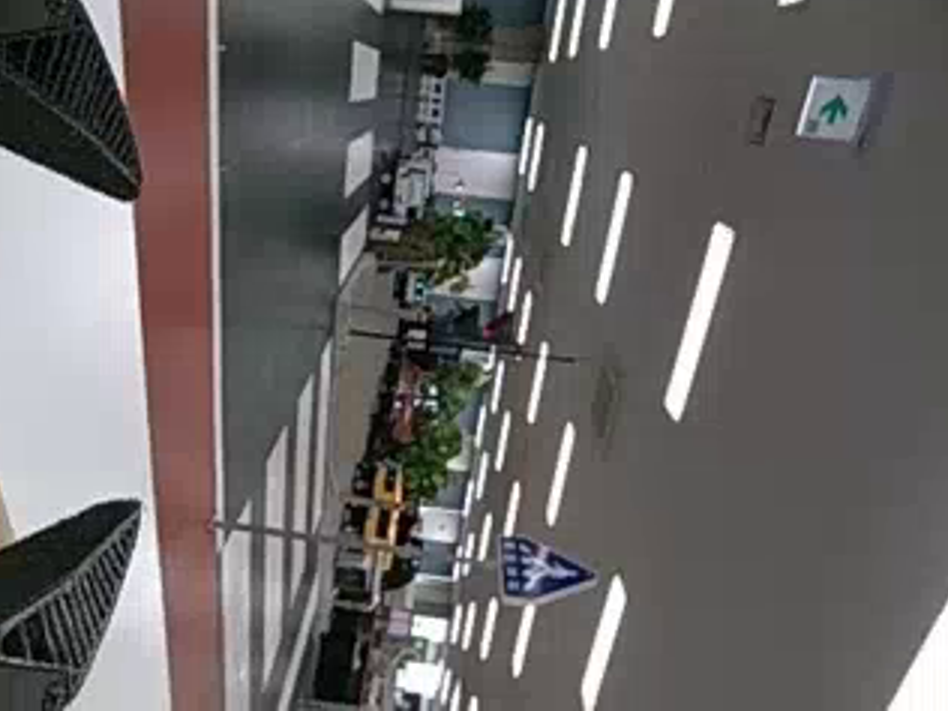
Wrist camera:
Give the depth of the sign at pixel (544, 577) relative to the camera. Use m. 3.22
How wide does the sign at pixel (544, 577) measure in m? 0.47
